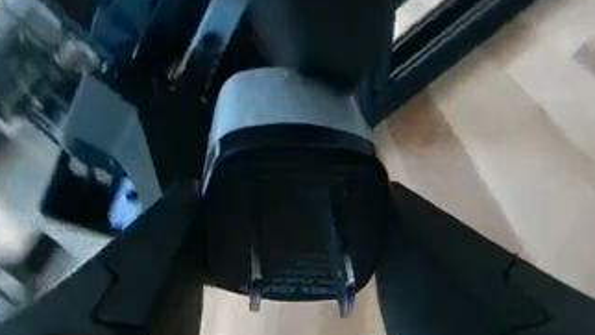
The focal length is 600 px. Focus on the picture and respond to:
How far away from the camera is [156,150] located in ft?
0.464

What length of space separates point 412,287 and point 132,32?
0.124 meters

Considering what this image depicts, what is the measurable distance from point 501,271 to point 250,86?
54mm

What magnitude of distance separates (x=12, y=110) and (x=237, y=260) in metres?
4.612

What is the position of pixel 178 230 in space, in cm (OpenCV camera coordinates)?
(-1.7, 0.9, 8.2)

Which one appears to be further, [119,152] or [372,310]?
[372,310]

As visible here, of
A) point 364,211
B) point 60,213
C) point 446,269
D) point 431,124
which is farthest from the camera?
point 431,124

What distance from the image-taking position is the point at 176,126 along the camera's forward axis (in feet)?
0.508

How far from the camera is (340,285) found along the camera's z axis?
0.098m

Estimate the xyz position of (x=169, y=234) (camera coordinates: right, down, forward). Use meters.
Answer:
(-0.017, 0.009, 0.080)

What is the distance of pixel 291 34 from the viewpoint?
10.4 cm

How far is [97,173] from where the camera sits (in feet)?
0.602

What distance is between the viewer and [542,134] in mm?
372

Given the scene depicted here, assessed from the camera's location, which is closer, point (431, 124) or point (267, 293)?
point (267, 293)

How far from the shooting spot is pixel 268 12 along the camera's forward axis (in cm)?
10.8

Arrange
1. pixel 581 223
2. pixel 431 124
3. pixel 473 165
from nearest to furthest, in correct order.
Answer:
pixel 581 223, pixel 473 165, pixel 431 124

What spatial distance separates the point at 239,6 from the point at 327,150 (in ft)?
0.270

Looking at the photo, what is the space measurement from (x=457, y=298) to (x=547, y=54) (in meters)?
0.389

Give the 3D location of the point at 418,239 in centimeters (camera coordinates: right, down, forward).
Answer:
(1.6, 0.9, 8.3)

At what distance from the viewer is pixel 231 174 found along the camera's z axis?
0.300 ft

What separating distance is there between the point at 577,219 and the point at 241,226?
264mm

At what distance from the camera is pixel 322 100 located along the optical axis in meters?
0.103

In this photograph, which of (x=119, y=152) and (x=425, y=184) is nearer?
(x=119, y=152)
